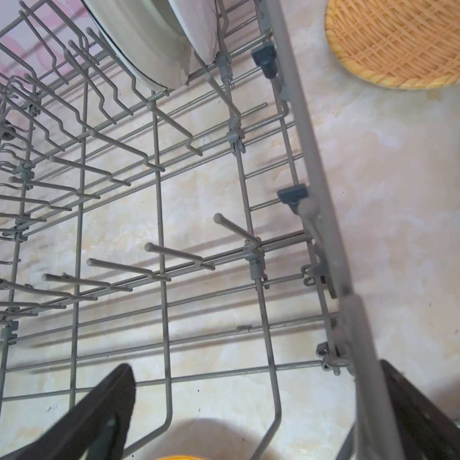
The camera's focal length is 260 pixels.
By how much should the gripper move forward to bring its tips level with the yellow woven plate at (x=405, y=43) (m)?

0.200 m.

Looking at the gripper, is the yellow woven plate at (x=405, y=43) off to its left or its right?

Right.

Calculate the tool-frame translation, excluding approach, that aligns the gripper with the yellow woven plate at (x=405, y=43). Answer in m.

Right by 0.137 m, up by 0.123 m.

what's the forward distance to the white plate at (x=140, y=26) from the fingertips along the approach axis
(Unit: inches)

5.6 in.

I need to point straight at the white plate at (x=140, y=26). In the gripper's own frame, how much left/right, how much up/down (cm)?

Left by 6.7 cm, up by 12.3 cm.

